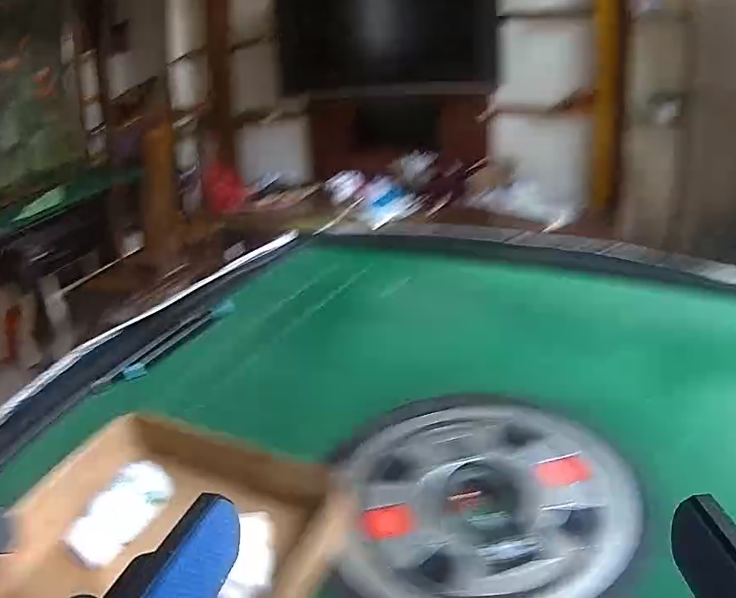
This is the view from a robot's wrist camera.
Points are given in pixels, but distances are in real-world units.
point-to-point distance pixel (191,255)–pixel (286,462):
1.47 meters
depth diff pixel (89,79) - pixel (224,321):
2.37 meters
z offset pixel (526,62) from pixel (727,205):
0.34 meters
pixel (191,255) depth (from camera):
1.64 meters
